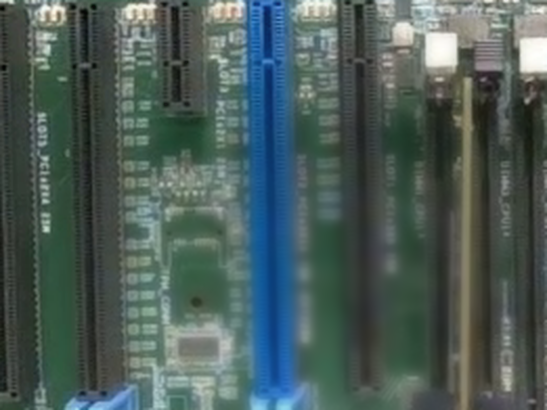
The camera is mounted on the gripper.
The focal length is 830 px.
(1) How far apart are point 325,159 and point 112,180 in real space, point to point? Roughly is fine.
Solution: ~50 millimeters
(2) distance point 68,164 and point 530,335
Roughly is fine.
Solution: ~116 millimeters
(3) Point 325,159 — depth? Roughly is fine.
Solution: ~196 millimeters
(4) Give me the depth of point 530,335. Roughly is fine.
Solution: ~189 millimeters
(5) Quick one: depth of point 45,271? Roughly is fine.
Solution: ~208 millimeters
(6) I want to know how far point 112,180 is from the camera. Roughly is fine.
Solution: ~202 millimeters
